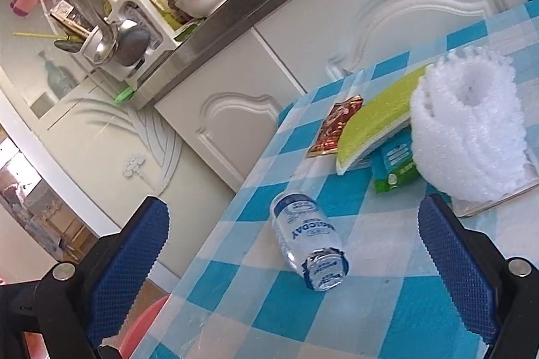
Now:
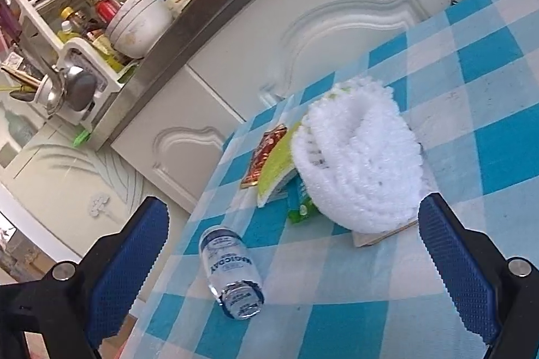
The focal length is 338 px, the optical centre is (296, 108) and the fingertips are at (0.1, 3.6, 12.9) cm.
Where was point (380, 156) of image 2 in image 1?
[507, 119]
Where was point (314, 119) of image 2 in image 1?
[435, 79]
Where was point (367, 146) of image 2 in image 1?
[496, 108]
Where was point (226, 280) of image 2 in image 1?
[310, 246]
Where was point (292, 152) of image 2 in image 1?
[413, 110]
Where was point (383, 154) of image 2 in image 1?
[510, 117]
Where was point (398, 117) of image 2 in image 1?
[516, 87]
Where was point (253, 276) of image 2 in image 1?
[338, 245]
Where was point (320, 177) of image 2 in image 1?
[450, 134]
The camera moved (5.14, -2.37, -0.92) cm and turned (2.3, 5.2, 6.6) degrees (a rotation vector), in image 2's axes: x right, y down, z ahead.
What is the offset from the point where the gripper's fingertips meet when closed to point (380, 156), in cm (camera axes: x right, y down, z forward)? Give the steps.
Same point in image 1: (507, 119)
Lens distortion: too large to triangulate
Depth by eye ≈ 17.4 cm
Right of the camera ≈ 4.5 cm
Down from the camera ≈ 2.6 cm
Offset = (right, down, depth) − fingertips = (4.5, 2.6, 17.4) − (0.1, 3.6, 12.9) = (4.4, -1.0, 4.5) cm
Is that point where the fingertips would close? no
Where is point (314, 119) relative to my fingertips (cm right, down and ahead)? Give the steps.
Same point in image 1: (435, 79)
Lens distortion: too large to triangulate
Depth by eye ≈ 19.0 cm
Right of the camera = (x − centre x) × depth ÷ focal length = (314 − 296) × 19.0 ÷ 338 = 1.0 cm
Down from the camera = (y − centre y) × depth ÷ focal length = (119 − 108) × 19.0 ÷ 338 = 0.6 cm
Offset = (right, down, depth) − fingertips = (1.0, 0.6, 19.0) − (0.1, 3.6, 12.9) = (0.9, -3.0, 6.1) cm
Is that point where the fingertips would close? no
